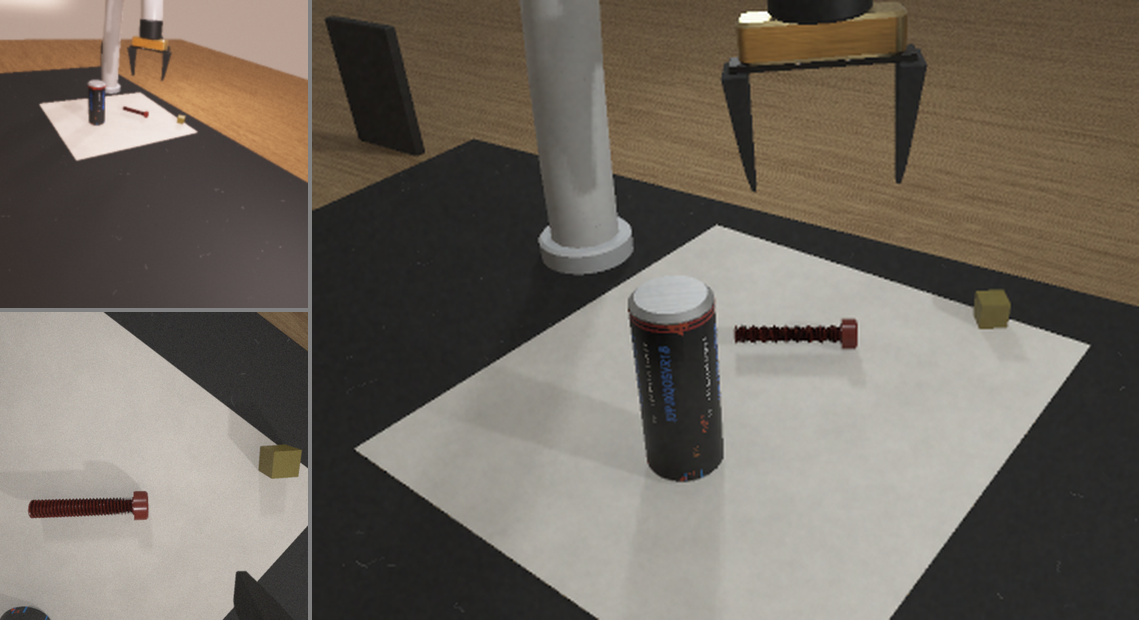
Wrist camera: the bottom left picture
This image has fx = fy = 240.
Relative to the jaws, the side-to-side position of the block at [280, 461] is 12.8 cm to the right.
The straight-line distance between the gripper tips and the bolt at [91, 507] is 11.8 cm.
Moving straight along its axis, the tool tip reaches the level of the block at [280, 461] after 11.5 cm.
